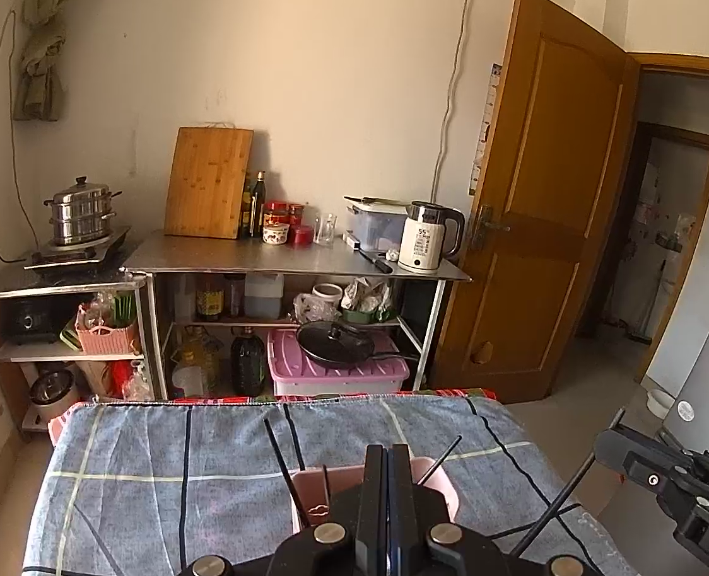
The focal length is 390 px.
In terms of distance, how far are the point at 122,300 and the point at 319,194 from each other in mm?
885

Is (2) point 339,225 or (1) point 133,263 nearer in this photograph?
(1) point 133,263

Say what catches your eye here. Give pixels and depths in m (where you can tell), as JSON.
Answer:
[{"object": "kettle", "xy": [426, 239], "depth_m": 1.303}, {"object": "wooden door", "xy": [545, 198], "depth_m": 1.460}, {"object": "pink utensil holder", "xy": [451, 496]}, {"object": "table", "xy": [141, 512], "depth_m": 0.365}, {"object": "chopstick", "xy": [557, 503]}]

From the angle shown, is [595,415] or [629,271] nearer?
[595,415]

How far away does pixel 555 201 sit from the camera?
1480 millimetres

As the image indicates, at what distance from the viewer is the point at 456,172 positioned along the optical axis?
5.646 feet

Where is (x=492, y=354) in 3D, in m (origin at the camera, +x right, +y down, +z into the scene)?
(0.644, 0.301, 1.716)

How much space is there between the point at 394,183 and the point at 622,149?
3.667 ft

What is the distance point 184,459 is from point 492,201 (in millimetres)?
1350

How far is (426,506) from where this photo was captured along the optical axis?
81mm

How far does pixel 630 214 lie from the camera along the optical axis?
269.8 cm

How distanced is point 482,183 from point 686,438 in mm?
1116

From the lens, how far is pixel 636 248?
2868 mm

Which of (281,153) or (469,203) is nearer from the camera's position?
(281,153)

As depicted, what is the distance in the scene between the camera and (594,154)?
1.430 m

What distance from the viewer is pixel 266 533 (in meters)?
0.375

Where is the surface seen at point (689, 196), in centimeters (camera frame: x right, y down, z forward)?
(283.3, -97.4, 237.9)

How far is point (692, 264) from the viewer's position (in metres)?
1.963
